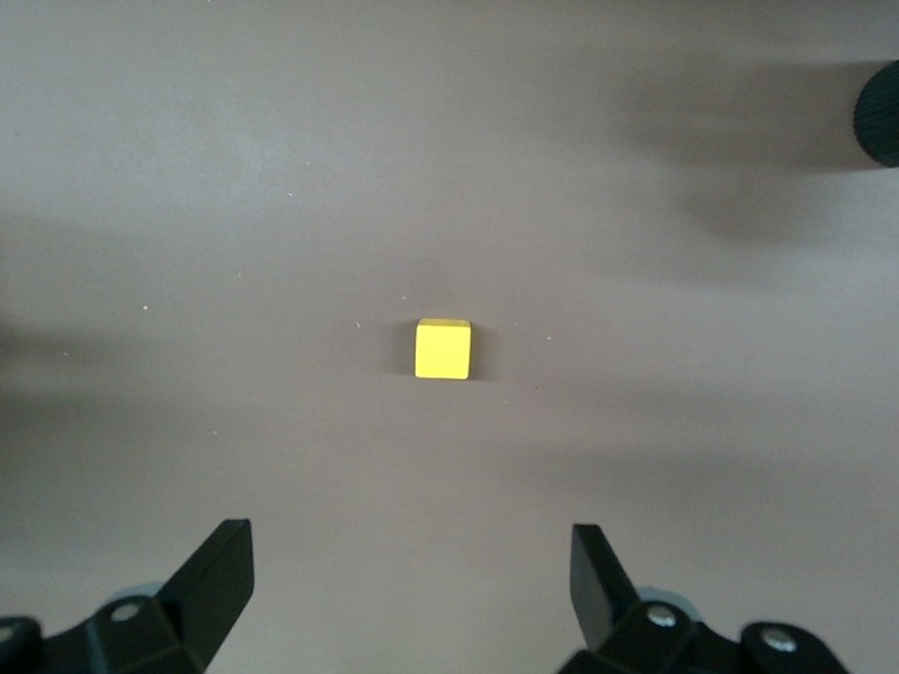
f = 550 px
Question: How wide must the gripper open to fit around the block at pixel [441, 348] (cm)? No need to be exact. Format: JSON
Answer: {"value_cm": 5}

